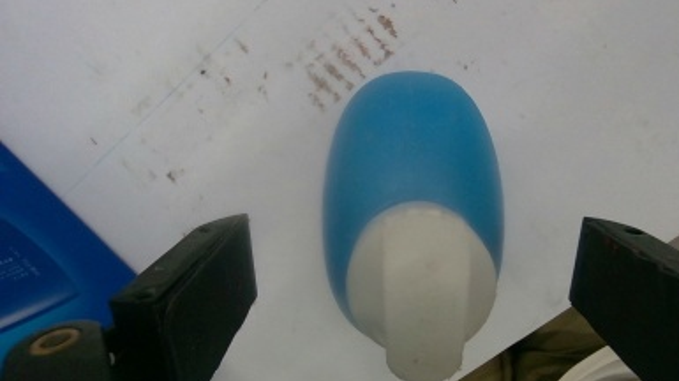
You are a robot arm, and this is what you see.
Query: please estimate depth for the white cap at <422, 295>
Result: That's 7.3 cm.
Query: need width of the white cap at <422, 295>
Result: Around 3.0 cm across.
